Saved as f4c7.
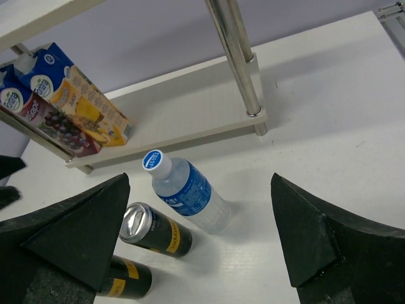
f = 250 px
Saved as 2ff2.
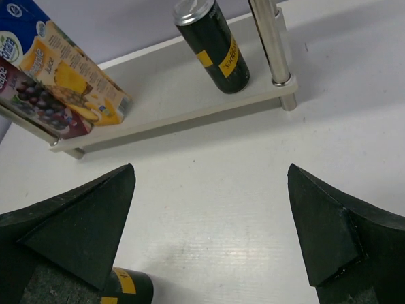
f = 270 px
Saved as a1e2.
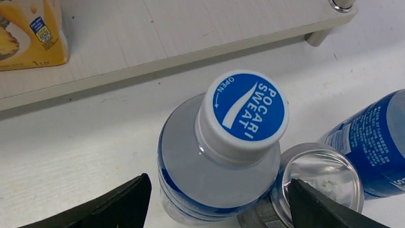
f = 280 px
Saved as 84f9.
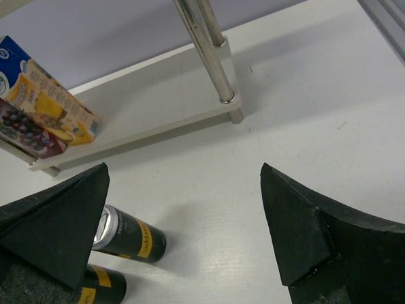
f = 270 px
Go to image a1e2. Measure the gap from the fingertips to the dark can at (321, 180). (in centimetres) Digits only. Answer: 5.7
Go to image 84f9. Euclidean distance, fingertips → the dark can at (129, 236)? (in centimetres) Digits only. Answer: 23.8
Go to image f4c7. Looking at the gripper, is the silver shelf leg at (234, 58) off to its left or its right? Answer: right
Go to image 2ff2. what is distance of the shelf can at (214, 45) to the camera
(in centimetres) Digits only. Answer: 33.3
